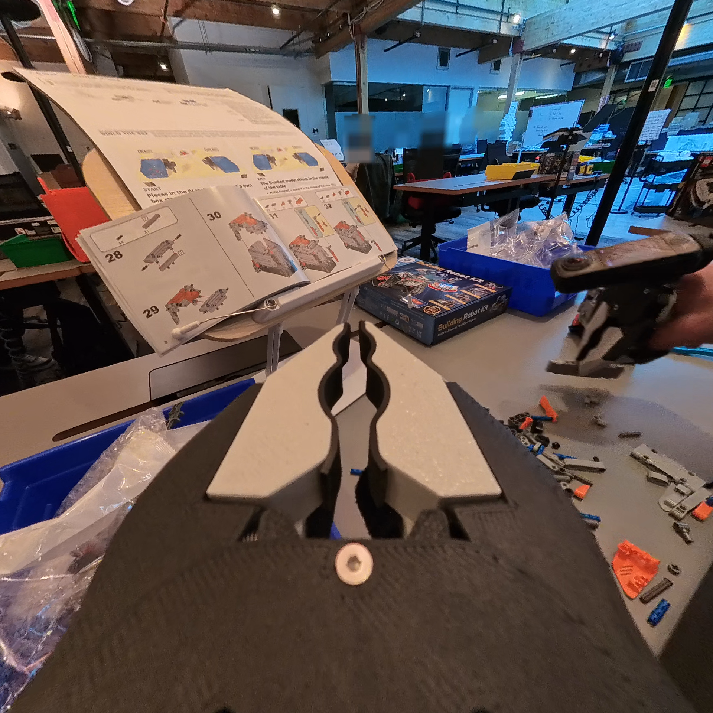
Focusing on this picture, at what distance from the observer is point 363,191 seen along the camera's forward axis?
3572 mm

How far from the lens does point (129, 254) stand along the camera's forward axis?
10.70 inches

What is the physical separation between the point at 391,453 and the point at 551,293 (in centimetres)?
64.0

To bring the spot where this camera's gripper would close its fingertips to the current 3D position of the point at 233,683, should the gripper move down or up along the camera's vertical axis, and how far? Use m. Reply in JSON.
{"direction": "down", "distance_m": 0.057}

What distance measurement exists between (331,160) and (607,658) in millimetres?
558

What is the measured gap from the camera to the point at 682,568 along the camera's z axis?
252 mm

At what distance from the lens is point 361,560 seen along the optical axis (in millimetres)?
51

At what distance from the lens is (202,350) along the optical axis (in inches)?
22.95

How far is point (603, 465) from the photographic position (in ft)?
1.097

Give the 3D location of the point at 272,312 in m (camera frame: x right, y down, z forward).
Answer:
(-0.087, -0.046, 0.312)

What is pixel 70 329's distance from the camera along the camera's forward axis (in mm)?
1675

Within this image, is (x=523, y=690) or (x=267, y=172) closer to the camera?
(x=523, y=690)

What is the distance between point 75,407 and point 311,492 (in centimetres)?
57.9

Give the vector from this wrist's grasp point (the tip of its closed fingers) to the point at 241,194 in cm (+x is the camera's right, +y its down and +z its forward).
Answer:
(-12.6, -16.4, 17.8)

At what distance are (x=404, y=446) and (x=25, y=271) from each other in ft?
6.194

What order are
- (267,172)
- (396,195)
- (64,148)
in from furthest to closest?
1. (396,195)
2. (64,148)
3. (267,172)

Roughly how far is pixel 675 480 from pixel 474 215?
5.468m

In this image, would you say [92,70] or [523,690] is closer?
[523,690]

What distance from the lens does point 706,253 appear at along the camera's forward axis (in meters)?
0.266

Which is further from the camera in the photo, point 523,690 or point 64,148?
point 64,148

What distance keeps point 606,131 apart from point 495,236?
5.603 m

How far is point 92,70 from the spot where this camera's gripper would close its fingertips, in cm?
784.5

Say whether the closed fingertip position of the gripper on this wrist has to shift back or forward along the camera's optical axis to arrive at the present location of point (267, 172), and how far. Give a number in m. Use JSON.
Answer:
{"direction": "forward", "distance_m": 0.238}

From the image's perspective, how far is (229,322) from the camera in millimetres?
301

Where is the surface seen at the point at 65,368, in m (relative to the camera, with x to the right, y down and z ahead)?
(-1.658, 0.067, 1.706)

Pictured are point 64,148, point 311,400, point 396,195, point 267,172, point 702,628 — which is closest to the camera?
point 311,400

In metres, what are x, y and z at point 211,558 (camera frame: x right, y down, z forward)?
(-0.024, 0.034, 0.050)
